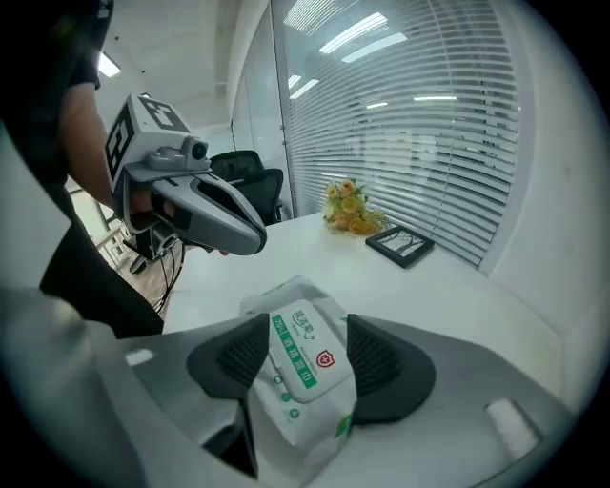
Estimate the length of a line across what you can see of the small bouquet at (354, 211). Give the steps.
Real size ≈ 13.3 cm
Opposite edges: (353, 233), (357, 186)
Apparent size = √((357 − 353)² + (233 − 186)²) = 47 px
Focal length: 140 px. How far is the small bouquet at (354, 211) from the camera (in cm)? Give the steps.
Depth = focal length × real size / apparent size = 140 × 13.3 / 47 = 39.6 cm
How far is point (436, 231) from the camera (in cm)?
33.8
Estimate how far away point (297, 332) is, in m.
0.142
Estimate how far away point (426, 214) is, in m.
0.351
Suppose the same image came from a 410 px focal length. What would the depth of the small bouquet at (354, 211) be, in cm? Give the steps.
Depth = focal length × real size / apparent size = 410 × 13.3 / 47 = 116.0 cm
